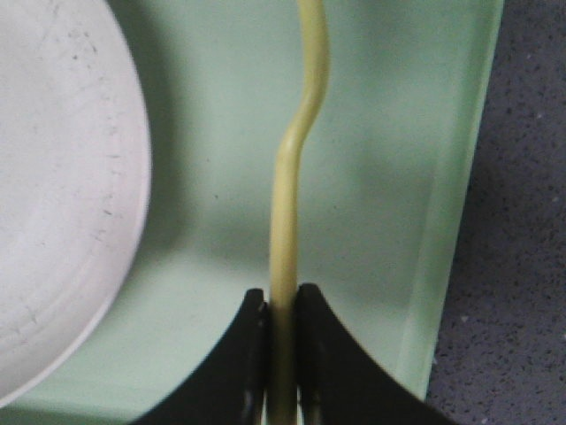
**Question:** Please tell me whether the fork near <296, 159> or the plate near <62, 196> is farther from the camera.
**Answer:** plate

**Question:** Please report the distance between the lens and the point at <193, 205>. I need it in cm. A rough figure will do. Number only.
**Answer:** 18

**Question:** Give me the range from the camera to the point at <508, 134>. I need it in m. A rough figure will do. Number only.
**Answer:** 0.18

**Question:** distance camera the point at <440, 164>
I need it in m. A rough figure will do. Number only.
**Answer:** 0.18

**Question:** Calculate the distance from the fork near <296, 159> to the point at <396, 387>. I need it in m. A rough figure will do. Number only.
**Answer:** 0.06

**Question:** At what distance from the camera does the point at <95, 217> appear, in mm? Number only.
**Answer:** 164

